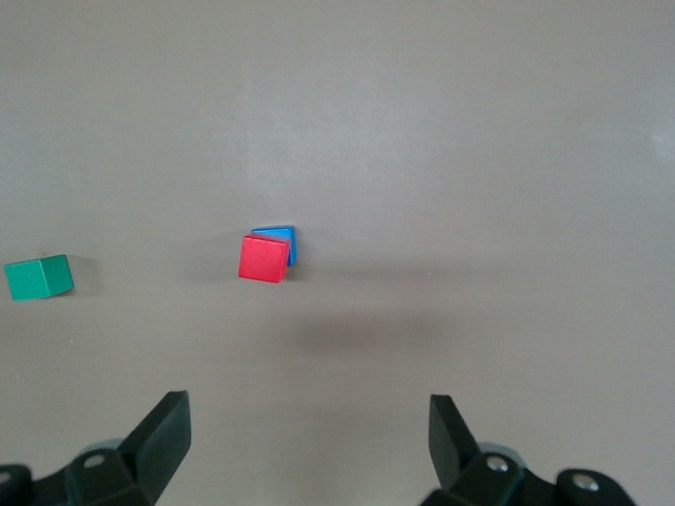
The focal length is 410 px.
the point at (58, 106) z-depth (cm):
53.7
lens-to-point at (595, 488) distance (cm):
9.3
the point at (46, 71) z-depth (cm):
53.0
depth at the point at (580, 237) (cm):
55.9
depth reading for the point at (61, 377) (cm):
59.1
viewer distance to the point at (341, 284) (cm):
56.9
the point at (580, 237) ↔ the point at (46, 71) distance (cm):
74.9
the point at (341, 284)–the point at (61, 377) distance (cm):
43.2
